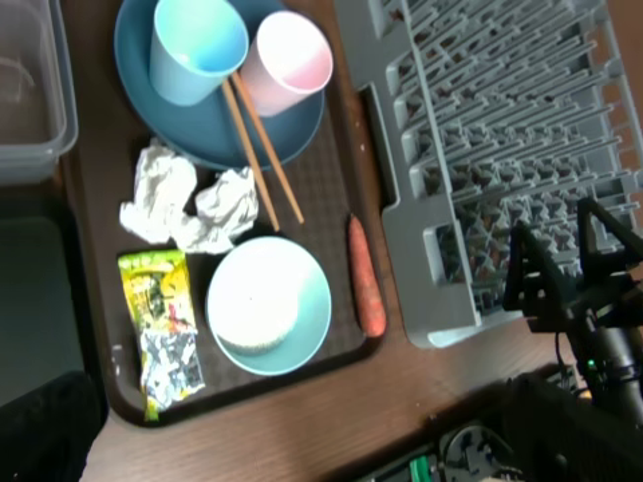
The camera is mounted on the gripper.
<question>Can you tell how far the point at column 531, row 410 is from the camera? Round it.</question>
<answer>9 centimetres.</answer>
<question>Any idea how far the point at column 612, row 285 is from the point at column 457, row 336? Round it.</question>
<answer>18 centimetres.</answer>
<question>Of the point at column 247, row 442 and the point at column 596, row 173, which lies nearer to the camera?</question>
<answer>The point at column 247, row 442.</answer>
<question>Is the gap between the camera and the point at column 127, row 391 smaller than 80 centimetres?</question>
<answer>Yes.</answer>
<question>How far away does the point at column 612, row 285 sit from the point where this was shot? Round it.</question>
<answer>38 centimetres.</answer>
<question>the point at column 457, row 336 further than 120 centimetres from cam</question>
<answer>No.</answer>
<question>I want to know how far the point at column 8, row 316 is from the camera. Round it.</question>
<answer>31 centimetres.</answer>
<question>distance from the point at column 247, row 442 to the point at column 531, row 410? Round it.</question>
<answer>37 centimetres.</answer>
